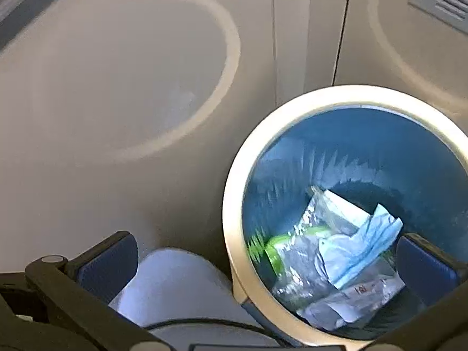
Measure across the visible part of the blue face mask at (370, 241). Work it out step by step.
Real size ≈ 12.7 cm
Edges: (324, 270), (402, 222)
Size in pixels = √((402 - 324)² + (270 - 222)²) = 92 px
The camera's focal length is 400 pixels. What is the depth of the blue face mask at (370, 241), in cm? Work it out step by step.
Distance = focal length × real size / size in pixels = 400 × 12.7 / 92 = 55.2 cm
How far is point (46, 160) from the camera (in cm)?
19.9
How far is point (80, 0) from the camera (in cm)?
16.8
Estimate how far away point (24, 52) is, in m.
0.153
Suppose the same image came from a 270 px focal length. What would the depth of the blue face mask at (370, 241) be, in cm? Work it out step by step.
Distance = focal length × real size / size in pixels = 270 × 12.7 / 92 = 37.3 cm
